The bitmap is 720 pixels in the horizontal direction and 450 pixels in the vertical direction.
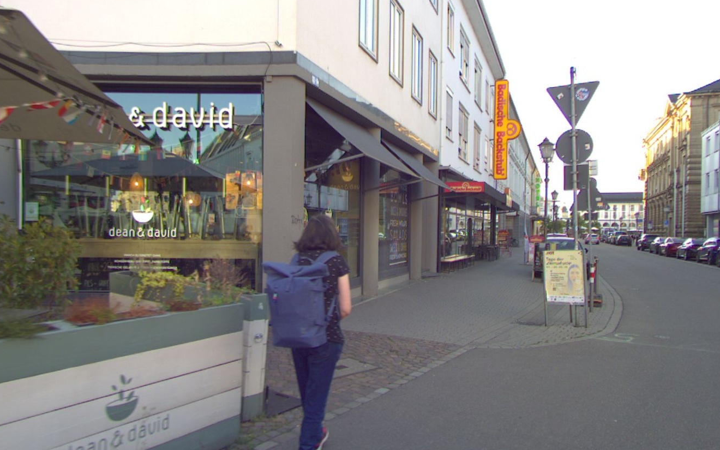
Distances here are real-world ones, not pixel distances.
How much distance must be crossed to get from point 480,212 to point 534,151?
4312 cm

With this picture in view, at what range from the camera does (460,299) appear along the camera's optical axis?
1218 centimetres

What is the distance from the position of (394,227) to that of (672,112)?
73468 mm

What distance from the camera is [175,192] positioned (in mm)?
15346

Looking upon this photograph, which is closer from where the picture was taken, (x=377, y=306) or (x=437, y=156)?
(x=377, y=306)

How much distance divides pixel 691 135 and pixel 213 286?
247 ft

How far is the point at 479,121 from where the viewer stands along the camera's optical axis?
92.9ft

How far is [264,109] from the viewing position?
8569 mm

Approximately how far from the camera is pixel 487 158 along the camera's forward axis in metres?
32.0

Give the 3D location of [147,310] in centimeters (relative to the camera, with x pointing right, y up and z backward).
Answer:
(-201, -78, -499)

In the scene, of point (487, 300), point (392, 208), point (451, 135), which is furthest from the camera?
point (451, 135)

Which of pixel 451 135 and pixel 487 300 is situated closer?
pixel 487 300

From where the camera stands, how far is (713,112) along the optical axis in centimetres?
6426

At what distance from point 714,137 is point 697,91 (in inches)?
417

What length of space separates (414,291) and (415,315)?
3.64m

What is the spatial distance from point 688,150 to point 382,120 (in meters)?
68.6

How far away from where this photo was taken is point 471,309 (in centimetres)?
1075

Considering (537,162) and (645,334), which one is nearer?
(645,334)

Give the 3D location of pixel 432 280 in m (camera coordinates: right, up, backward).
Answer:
(2.12, -1.57, -16.09)

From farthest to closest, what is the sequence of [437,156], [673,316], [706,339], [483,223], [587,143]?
[483,223], [437,156], [673,316], [587,143], [706,339]

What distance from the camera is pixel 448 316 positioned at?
386 inches

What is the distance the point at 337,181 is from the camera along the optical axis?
15086 millimetres

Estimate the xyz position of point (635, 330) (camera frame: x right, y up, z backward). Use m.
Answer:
(4.17, -1.55, -8.57)
